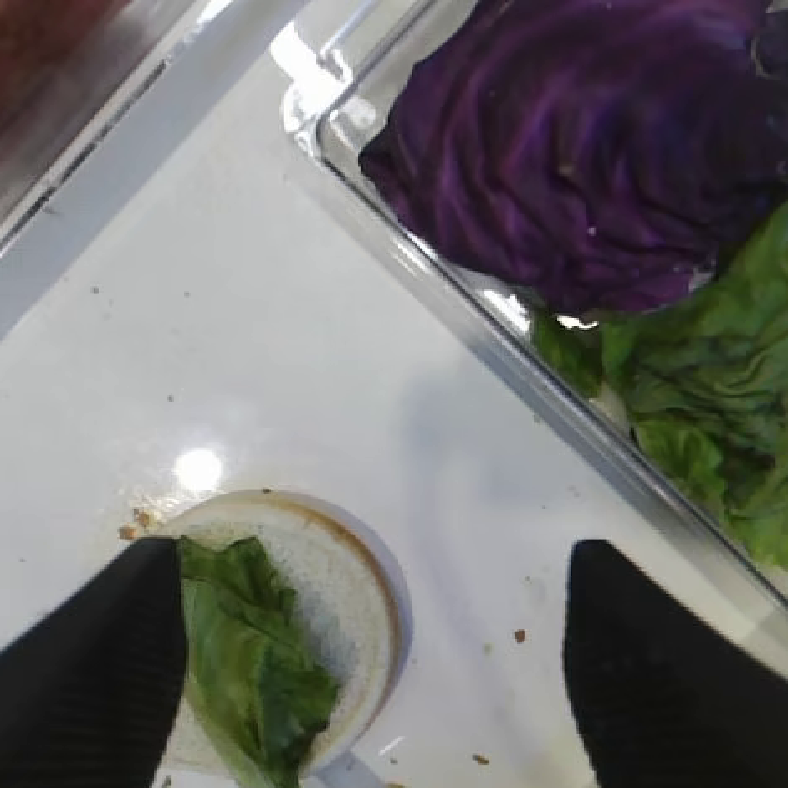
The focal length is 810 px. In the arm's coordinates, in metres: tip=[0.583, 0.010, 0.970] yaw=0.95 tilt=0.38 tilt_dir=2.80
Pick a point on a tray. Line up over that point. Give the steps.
Tray: at (365, 42)
Spot straight below the gripper: (419, 473)
Offset right in the image ≈ -0.018 m
Offset up in the image ≈ 0.133 m
Image right, in the arm's axes = (cos(yaw), sin(yaw)) = (cos(0.95), sin(0.95)) = (0.582, 0.813)
Image up, in the arm's axes = (-sin(yaw), cos(yaw)) = (-0.813, 0.582)
Move = offset right * image right + offset up * image up = -0.018 * (0.582, 0.813) + 0.133 * (-0.813, 0.582) = (-0.119, 0.063) m
Goal = tip + move = (0.583, 0.010) + (-0.119, 0.063) = (0.464, 0.073) m
Distance to move = sqrt((-0.119)^2 + 0.063^2) = 0.135 m
Lined up already (within 0.02 m)? 0.135 >= 0.02, so no
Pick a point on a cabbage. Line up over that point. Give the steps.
Cabbage: at (581, 151)
Spot straight below the gripper: (419, 473)
Offset right in the image ≈ 0.043 m
Offset up in the image ≈ 0.088 m
Image right, in the arm's axes = (cos(yaw), sin(yaw)) = (cos(0.95), sin(0.95)) = (0.582, 0.813)
Image up, in the arm's axes = (-sin(yaw), cos(yaw)) = (-0.813, 0.582)
Move = offset right * image right + offset up * image up = 0.043 * (0.582, 0.813) + 0.088 * (-0.813, 0.582) = (-0.047, 0.086) m
Goal = tip + move = (0.583, 0.010) + (-0.047, 0.086) = (0.536, 0.096) m
Distance to move = sqrt((-0.047)^2 + 0.086^2) = 0.098 m
Lined up already (within 0.02 m)? 0.098 >= 0.02, so no
